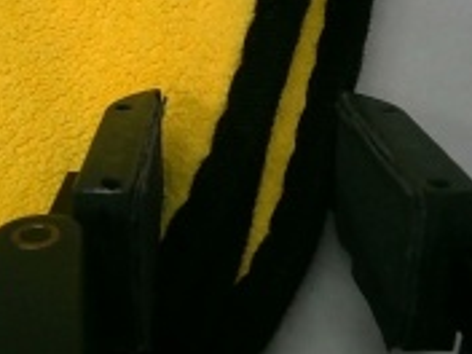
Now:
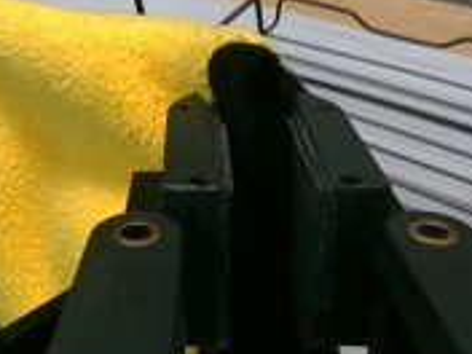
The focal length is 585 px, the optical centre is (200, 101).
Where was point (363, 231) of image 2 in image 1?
on the gripper
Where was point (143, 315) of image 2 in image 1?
on the gripper
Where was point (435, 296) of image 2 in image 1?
on the gripper
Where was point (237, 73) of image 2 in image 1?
moved
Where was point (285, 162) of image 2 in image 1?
on the gripper
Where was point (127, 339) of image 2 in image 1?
on the gripper
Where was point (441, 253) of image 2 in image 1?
on the gripper
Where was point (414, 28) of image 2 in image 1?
out of view
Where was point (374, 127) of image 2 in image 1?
out of view
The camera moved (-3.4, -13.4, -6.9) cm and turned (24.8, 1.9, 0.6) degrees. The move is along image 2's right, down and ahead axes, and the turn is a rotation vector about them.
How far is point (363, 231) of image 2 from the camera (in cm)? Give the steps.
In image 1: it moves with the camera, so can't triangulate
Estimated depth ~ 7.4 cm
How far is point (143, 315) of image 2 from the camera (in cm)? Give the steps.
In image 1: it moves with the camera, so can't triangulate
Estimated depth ~ 5.5 cm
